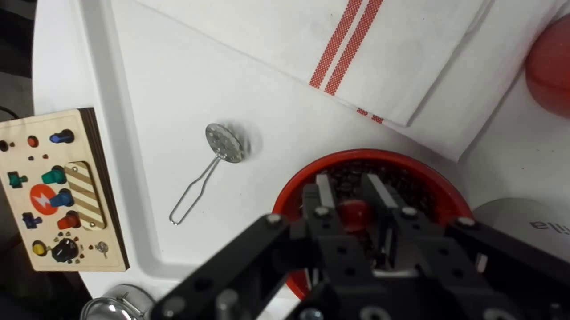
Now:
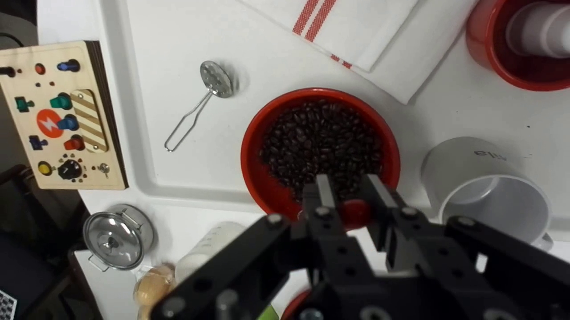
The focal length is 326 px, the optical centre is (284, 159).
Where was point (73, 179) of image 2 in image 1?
[69, 260]
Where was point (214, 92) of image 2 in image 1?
[223, 157]
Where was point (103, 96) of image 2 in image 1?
[99, 168]
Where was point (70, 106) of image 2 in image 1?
[64, 181]
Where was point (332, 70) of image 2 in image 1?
[361, 125]
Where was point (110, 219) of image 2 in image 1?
[110, 306]
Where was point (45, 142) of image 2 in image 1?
[39, 220]
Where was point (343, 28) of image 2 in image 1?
[370, 78]
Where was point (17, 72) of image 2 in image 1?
[9, 145]
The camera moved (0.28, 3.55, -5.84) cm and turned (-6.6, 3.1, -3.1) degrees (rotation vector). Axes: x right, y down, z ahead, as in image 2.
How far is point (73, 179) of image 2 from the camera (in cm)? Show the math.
In image 1: (69, 260)
Lens distortion: small
With the camera's turn undone = (69, 260) rotated by (6.6, -3.1, 3.1) degrees = (45, 211)
Parallax in y = 211 − 179 = 32 px
Pixels from centre = 211 − 159 = 52 px
Depth = (focal length × move down − pixels from centre × move ahead) / parallax = (326 × 3.55 − 52 × (-5.84)) / 32 = (1157.3 − (-303.68)) / 32 = 1460.98 / 32 = 45.7 cm
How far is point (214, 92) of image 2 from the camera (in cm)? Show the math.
In image 1: (223, 157)
Lens distortion: small
With the camera's turn undone = (223, 157) rotated by (6.6, -3.1, 3.1) degrees = (205, 115)
Parallax in y = 115 − 92 = 23 px
Pixels from centre = 115 − 159 = -44 px
Depth = (focal length × move down − pixels from centre × move ahead) / parallax = (326 × 3.55 − (-44) × (-5.84)) / 23 = (1157.3 − 256.96) / 23 = 900.34 / 23 = 39.1 cm
